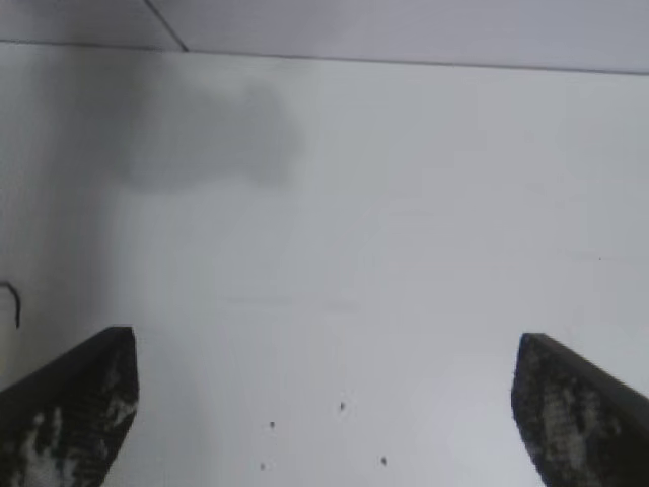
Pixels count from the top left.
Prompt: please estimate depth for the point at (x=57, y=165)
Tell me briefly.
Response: Close to 14.6 in.

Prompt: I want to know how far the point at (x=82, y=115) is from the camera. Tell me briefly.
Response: Maybe 14.7 in.

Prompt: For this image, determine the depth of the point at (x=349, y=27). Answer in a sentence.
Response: Its depth is about 12.6 in.

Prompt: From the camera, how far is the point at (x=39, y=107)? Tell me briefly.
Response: Maybe 14.8 in.

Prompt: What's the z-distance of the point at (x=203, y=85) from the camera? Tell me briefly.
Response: Around 14.5 in.

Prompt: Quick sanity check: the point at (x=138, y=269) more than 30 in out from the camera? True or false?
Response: false

